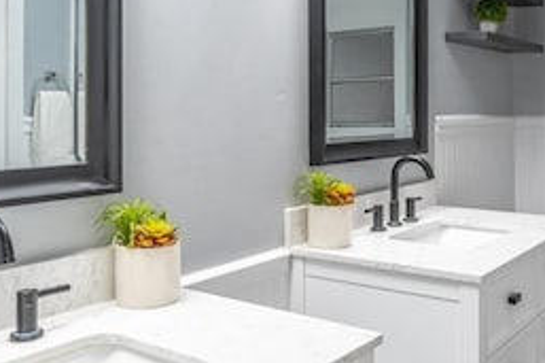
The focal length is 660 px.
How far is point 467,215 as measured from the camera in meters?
2.28

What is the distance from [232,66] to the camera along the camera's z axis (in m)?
1.61

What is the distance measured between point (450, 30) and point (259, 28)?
3.74 ft

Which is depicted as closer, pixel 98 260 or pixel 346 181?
pixel 98 260

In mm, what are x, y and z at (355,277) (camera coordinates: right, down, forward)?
(221, 241, 1729)

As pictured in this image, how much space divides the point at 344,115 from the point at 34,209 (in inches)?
38.4

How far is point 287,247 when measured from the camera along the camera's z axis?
181 cm

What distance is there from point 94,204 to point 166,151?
21 centimetres

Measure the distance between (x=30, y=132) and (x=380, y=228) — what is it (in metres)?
1.11

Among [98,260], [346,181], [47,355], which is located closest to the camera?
[47,355]

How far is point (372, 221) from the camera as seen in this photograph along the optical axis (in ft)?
6.80

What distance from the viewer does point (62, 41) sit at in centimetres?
128

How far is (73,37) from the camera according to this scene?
1297 mm

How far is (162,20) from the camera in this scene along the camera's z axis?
57.1 inches

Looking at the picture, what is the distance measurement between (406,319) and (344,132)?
1.94ft

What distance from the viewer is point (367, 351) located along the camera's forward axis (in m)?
1.13

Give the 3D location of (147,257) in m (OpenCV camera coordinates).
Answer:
(-0.23, 0.14, 1.33)

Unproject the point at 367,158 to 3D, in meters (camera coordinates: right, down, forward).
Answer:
(0.31, -0.08, 2.07)

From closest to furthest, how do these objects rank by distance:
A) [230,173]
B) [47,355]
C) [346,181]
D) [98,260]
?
[47,355], [98,260], [230,173], [346,181]

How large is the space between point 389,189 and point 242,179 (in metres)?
0.71

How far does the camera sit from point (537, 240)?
1.84m

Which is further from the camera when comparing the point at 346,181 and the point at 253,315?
the point at 346,181

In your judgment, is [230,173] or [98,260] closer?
[98,260]
